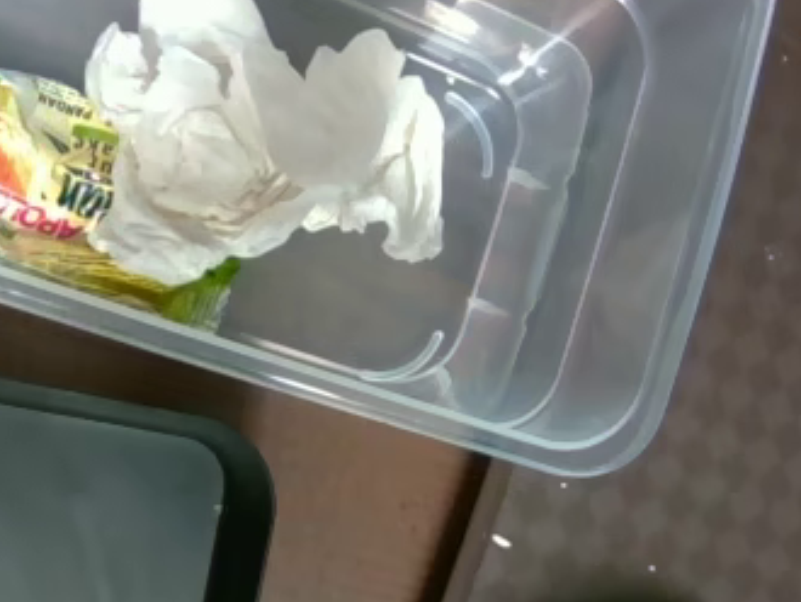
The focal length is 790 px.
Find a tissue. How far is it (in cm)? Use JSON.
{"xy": [270, 151], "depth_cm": 19.4}
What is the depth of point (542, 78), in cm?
26.9
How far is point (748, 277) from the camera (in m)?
0.286
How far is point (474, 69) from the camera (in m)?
0.266
